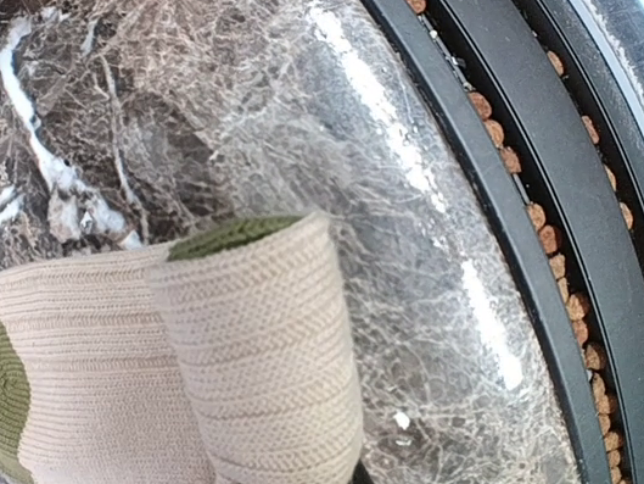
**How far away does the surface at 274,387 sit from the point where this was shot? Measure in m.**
0.064

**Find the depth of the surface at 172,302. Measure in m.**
0.065

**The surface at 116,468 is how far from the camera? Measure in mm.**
91

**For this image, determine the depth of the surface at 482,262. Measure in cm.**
9.9

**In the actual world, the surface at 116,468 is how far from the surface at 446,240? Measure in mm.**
105

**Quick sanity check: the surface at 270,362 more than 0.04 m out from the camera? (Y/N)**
Y

